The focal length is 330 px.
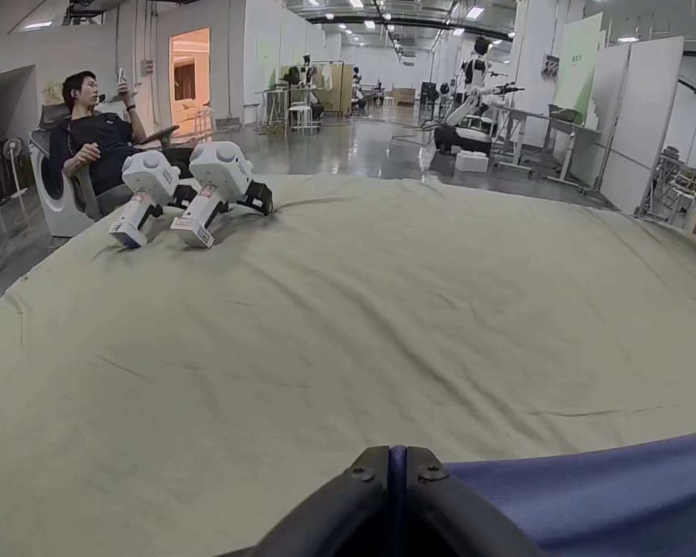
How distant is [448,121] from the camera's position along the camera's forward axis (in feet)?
11.696

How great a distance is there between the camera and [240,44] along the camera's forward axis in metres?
5.130

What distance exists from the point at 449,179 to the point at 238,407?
2.968 metres

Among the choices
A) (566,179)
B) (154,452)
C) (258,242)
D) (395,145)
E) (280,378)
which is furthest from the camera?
(395,145)

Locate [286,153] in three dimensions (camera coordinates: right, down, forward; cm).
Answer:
(-78.2, -152.3, 386.6)

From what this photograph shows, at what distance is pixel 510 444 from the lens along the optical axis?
0.240 metres

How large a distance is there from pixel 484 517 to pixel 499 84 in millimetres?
4375

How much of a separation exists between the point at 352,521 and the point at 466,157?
3.473m

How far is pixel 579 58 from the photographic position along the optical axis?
261.2cm

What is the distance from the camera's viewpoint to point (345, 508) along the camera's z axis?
0.226ft

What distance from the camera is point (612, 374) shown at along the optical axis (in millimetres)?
296

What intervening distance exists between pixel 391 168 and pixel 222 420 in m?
3.230

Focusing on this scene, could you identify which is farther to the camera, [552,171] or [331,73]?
[331,73]

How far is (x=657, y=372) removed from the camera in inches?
11.25

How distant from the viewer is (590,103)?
8.586ft

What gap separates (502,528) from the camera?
0.054m

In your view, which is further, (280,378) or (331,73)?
(331,73)

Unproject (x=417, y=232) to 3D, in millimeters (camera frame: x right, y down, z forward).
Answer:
(131, -89, 619)

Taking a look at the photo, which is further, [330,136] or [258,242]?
[330,136]

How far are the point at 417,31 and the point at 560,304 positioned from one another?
7328 mm

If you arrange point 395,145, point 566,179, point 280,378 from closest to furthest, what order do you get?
point 280,378 → point 566,179 → point 395,145

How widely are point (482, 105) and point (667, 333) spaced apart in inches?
155.64

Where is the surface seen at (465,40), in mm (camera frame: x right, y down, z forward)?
(2140, -4889, 5306)
